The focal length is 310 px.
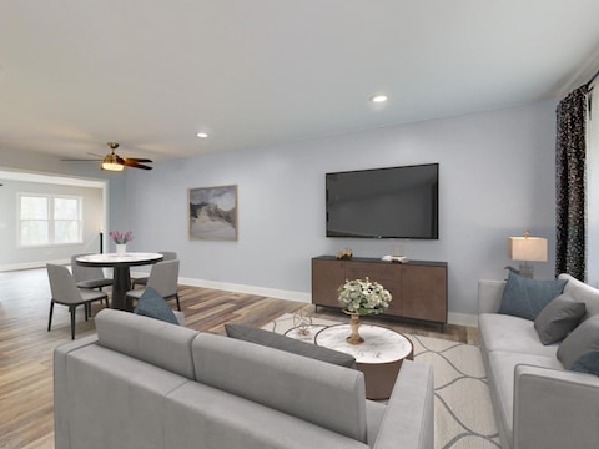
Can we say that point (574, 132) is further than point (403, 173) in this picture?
No

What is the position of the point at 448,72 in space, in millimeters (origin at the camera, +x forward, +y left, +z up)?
(2774, -1274, 1302)

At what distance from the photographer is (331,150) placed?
4701 mm

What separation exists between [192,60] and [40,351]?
10.1 feet

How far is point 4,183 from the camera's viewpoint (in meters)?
7.67

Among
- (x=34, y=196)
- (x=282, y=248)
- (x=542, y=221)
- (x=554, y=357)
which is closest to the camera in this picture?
(x=554, y=357)

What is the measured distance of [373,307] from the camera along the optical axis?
2.44 meters

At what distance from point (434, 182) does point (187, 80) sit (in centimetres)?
303

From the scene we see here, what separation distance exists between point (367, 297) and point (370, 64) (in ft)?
6.10

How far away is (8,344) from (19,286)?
376 cm

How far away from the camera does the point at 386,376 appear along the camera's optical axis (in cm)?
200

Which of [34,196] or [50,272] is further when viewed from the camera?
[34,196]

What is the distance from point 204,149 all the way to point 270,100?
251 centimetres

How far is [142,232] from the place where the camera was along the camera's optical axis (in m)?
6.63

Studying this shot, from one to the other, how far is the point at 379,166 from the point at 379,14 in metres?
2.55

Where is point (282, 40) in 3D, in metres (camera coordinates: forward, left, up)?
(2.20, 0.12, 1.29)

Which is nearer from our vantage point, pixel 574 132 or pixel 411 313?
pixel 574 132

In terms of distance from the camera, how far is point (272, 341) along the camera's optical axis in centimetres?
136

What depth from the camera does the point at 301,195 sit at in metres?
4.93

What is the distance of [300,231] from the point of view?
4940mm

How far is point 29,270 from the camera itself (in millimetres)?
7862

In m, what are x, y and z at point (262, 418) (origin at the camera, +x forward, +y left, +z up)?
(1.03, 0.12, -0.64)

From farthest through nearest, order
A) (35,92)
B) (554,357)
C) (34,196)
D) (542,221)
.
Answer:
(34,196)
(542,221)
(35,92)
(554,357)
